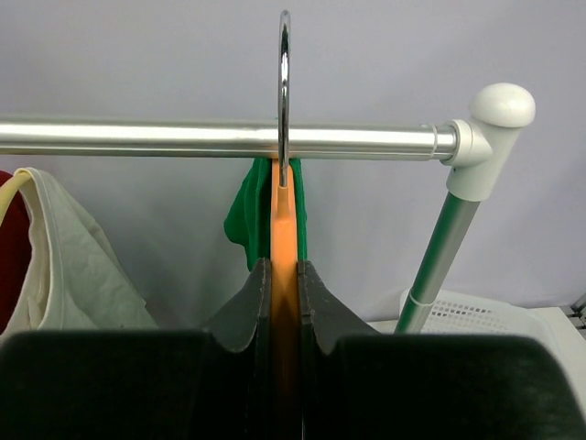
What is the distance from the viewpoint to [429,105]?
1.377ft

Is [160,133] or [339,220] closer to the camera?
[160,133]

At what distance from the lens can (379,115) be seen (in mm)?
420

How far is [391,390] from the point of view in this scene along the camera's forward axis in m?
0.032

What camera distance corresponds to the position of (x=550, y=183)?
1.754 ft

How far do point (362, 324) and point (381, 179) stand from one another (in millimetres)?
419

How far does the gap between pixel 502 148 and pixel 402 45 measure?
23.4 cm

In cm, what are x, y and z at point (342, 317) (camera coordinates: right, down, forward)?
(1.2, 2.3, 8.6)

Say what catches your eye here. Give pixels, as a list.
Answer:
- orange hanger (285, 221)

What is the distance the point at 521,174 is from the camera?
0.513 m

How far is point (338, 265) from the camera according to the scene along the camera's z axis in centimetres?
59.5

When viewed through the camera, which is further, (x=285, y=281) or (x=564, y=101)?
(x=564, y=101)

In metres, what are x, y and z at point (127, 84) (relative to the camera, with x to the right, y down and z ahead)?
(-0.170, -0.141, 0.361)

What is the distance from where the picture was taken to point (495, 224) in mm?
579

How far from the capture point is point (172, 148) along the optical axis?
0.579 feet

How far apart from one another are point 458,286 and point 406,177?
321mm

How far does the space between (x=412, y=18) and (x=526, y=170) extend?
295 mm

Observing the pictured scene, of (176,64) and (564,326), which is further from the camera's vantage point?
(564,326)
